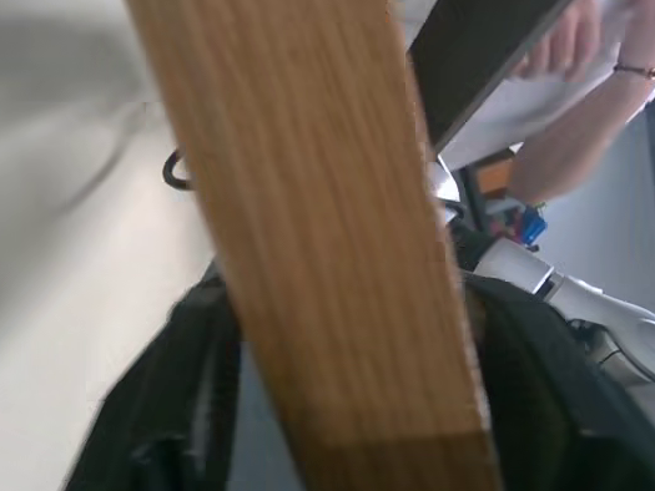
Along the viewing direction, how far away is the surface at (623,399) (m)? From the viewpoint of this photo, the surface at (623,399) is 0.067 meters away.
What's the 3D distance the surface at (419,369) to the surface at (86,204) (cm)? The distance separating the surface at (419,369) and the surface at (86,204) is roughly 26.0 centimeters.
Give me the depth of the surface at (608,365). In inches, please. In camera coordinates, the surface at (608,365) has a depth of 12.6 inches.
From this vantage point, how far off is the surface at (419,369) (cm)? The surface at (419,369) sits 6.9 centimeters from the camera.
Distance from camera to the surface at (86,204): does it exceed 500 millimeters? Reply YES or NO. NO
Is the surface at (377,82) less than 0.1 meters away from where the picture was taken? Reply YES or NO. YES
